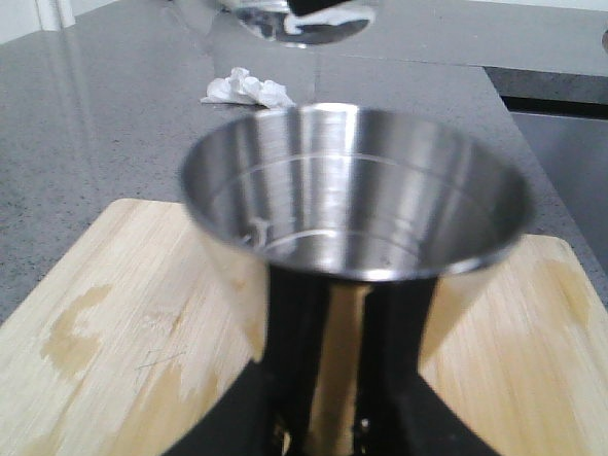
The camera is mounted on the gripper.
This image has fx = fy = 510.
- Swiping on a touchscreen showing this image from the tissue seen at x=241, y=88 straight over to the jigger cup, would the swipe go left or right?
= right
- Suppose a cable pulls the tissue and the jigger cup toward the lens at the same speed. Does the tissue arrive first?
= no
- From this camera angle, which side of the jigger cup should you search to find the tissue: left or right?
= left
